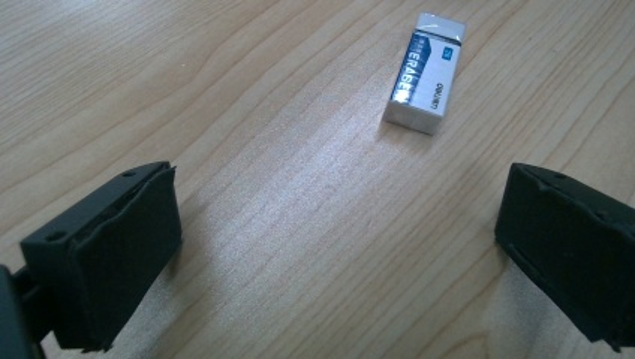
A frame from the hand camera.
1. gripper aperture needed for the small white eraser (meters)? Reply in plain English.
Something like 0.017 m.
